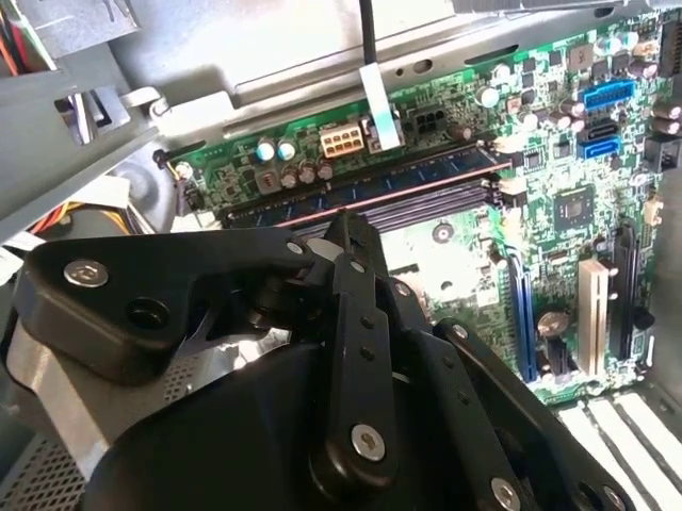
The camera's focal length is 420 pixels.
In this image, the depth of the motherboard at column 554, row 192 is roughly 9 inches.
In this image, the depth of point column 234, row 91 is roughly 8 inches.
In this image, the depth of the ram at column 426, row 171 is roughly 7 inches.
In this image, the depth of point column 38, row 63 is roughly 7 inches.
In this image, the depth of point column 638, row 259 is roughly 9 inches.
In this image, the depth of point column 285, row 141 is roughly 8 inches.
